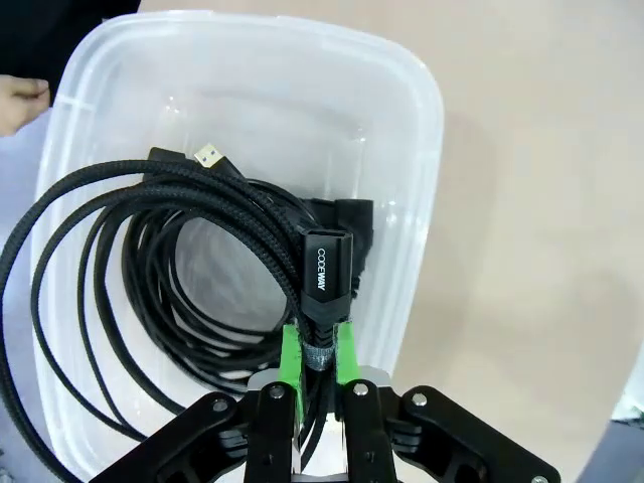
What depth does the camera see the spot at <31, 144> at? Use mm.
987mm

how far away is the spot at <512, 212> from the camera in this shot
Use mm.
277mm

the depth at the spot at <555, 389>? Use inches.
11.9in

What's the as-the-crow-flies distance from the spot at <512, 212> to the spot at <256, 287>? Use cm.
21.9cm

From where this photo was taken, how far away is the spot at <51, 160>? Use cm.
16.6cm

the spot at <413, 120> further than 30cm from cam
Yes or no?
no

